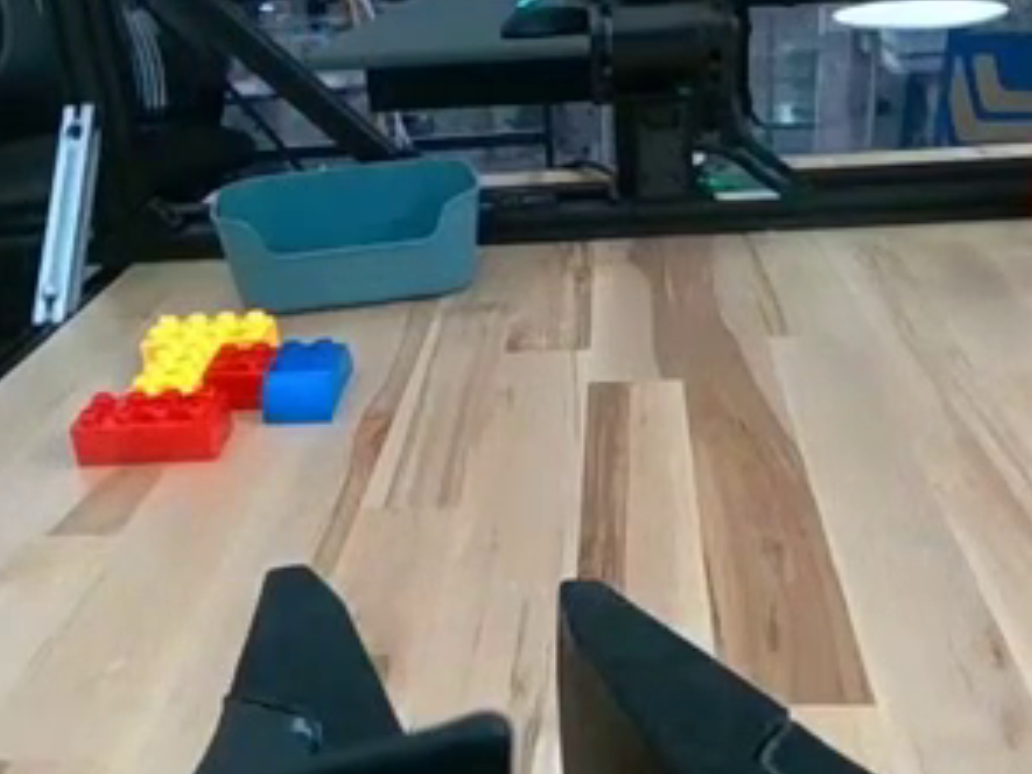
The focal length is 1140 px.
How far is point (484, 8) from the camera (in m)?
1.352
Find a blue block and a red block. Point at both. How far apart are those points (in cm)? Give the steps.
Blue block: pixel (309, 376), depth ≈ 52.5 cm
Red block: pixel (138, 429), depth ≈ 49.8 cm
Gap in the image plane ≈ 7.6 cm
Depth gap = 52.5 − 49.8 = 2.7 cm
Total distance = √(gap in the image plane² + depth gap²) = √(7.6² + 2.7²) = 8.1 cm
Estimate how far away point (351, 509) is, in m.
0.454
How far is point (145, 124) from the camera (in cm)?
79.4
